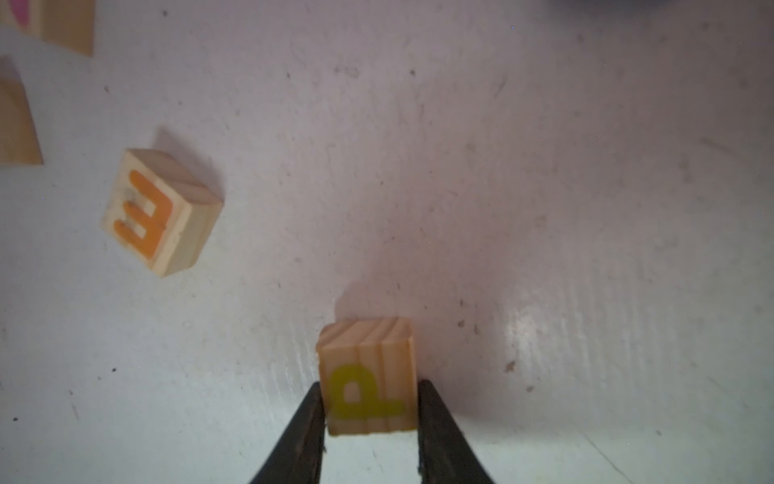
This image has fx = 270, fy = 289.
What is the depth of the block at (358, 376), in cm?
8.2
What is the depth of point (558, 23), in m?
0.070
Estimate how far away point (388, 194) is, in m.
0.088
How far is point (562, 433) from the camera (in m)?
0.092
